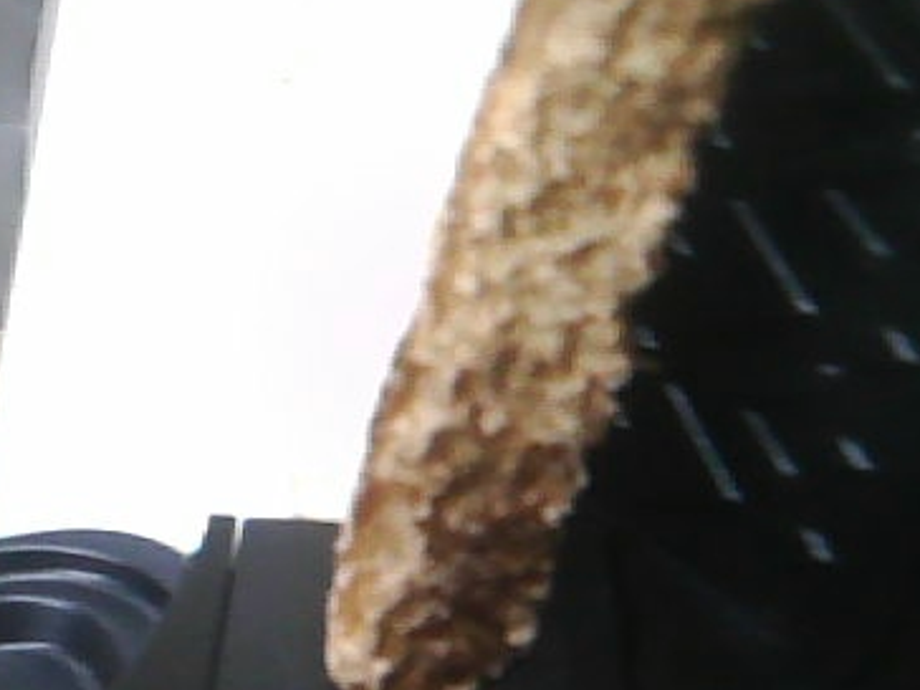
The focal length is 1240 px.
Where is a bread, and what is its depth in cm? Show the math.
Position in the image: (592, 271)
Endpoints: (431, 273), (631, 351)
Span in the image = √((631 − 431)² + (351 − 273)²) = 215 px
Actual span ≈ 1.4 cm
Depth = focal length × actual span ÷ span in the image = 1240 × 1.4 ÷ 215 = 8.1 cm
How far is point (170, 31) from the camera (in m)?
0.399
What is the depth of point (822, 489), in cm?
13.5
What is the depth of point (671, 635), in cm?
9.2
